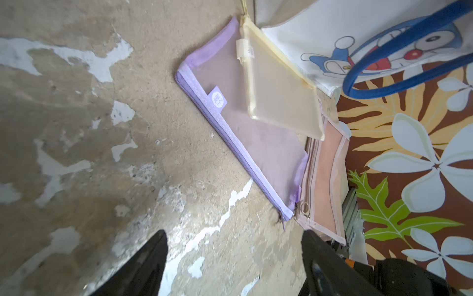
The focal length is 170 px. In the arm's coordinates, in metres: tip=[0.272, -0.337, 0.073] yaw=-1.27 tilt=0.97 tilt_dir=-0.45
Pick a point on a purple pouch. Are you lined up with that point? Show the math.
Purple pouch: pixel (266, 147)
Going straight down, the gripper lands at: (185, 222)
Gap right in the image ~ 0.112 m
Gap up in the image ~ 0.071 m
Image right, in the arm's axes = (cos(yaw), sin(yaw)) = (cos(-1.27), sin(-1.27)) = (0.296, -0.955)
Image up, in the arm's axes = (-sin(yaw), cos(yaw)) = (0.955, 0.296)
Move = gap right * image right + gap up * image up = 0.112 * (0.296, -0.955) + 0.071 * (0.955, 0.296) = (0.101, -0.086) m
New position = tip + move = (0.272, -0.337) + (0.101, -0.086) = (0.373, -0.423) m
Length of the move = sqrt(0.101**2 + (-0.086)**2) = 0.133 m
Lined up (within 0.02 m)? 0.133 >= 0.02, so no
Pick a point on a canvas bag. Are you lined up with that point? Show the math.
Canvas bag: pixel (330, 35)
Going straight down, the gripper lands at: (185, 222)
Gap right in the image ~ 0.154 m
Gap up in the image ~ 0.208 m
Image right, in the arm's axes = (cos(yaw), sin(yaw)) = (cos(-1.27), sin(-1.27)) = (0.296, -0.955)
Image up, in the arm's axes = (-sin(yaw), cos(yaw)) = (0.955, 0.296)
Move = gap right * image right + gap up * image up = 0.154 * (0.296, -0.955) + 0.208 * (0.955, 0.296) = (0.244, -0.086) m
New position = tip + move = (0.272, -0.337) + (0.244, -0.086) = (0.516, -0.423) m
Length of the move = sqrt(0.244**2 + (-0.086)**2) = 0.259 m
Lined up (within 0.02 m)? 0.259 >= 0.02, so no
